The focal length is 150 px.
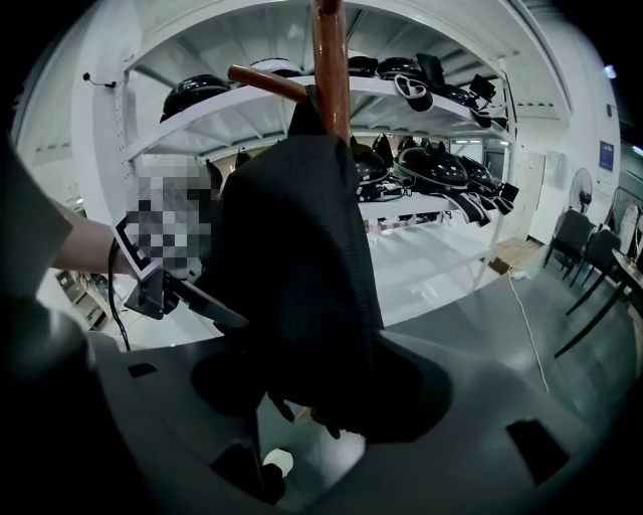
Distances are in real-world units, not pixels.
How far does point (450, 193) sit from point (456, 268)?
1.552ft

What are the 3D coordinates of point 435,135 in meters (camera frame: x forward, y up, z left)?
(0.869, 0.966, -0.914)

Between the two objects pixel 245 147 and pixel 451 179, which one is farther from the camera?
pixel 245 147

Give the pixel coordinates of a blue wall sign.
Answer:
(605, 155)

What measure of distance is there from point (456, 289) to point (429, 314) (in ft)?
0.977

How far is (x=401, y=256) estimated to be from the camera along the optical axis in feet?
2.961

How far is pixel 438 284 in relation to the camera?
804mm

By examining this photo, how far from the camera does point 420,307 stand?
0.872m

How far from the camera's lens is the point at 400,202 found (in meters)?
0.531

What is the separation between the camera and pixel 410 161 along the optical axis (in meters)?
0.671

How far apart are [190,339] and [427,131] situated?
6.612 feet

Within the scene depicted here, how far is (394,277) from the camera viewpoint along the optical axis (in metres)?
0.764

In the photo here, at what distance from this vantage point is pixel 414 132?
868mm

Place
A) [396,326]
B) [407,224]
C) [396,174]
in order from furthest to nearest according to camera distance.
[407,224]
[396,326]
[396,174]

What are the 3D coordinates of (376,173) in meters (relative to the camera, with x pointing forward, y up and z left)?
(0.535, 0.317, -0.210)

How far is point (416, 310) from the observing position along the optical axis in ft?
2.865

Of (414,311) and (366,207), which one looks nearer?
(366,207)

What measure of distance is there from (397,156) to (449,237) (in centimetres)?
77.2
